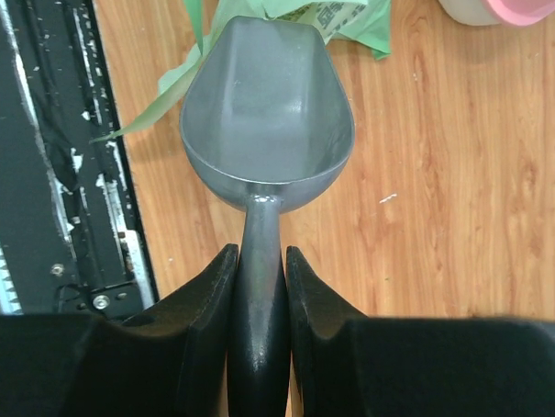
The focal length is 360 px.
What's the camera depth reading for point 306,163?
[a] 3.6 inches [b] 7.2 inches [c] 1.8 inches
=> b
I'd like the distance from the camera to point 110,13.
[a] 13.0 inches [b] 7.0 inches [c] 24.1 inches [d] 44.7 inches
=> a
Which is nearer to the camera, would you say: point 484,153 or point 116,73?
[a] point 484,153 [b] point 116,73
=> b
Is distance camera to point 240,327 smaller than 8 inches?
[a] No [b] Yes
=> b
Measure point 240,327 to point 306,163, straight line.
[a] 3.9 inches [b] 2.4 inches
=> a
